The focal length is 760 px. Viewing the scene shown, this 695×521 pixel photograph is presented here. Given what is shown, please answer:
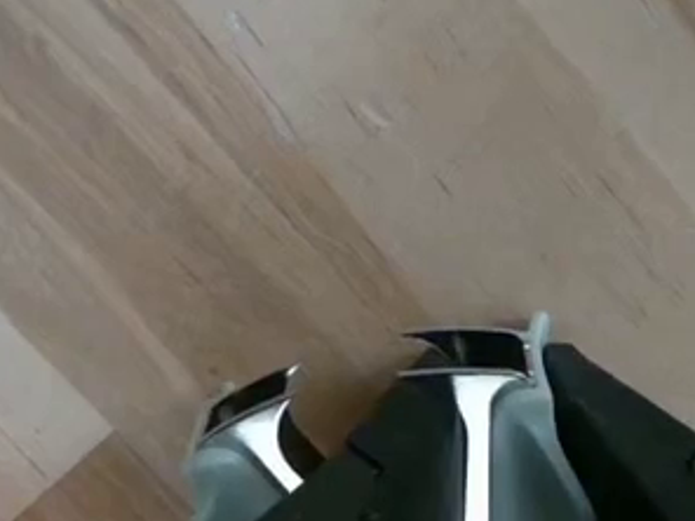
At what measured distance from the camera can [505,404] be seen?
0.092m

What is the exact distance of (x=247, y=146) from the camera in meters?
0.110

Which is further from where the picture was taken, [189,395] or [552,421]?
[189,395]

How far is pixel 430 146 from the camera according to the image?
10.4 centimetres

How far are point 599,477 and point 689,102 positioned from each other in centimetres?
5.2

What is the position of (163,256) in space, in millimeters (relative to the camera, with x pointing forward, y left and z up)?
(117, 27, 1)

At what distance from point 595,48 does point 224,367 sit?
0.234ft

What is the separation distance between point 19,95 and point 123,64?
0.017 m

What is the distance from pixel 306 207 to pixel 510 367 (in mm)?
37

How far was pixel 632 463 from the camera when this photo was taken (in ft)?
0.220

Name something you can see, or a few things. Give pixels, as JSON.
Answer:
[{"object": "silvery staple remover", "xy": [470, 437]}]

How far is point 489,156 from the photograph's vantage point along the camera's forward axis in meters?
0.103

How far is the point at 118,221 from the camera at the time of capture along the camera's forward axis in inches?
4.60

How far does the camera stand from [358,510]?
62mm

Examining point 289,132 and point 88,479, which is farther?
point 88,479

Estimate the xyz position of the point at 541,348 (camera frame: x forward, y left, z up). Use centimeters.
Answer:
(10.2, -2.7, -1.2)

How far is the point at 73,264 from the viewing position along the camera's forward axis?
120 mm
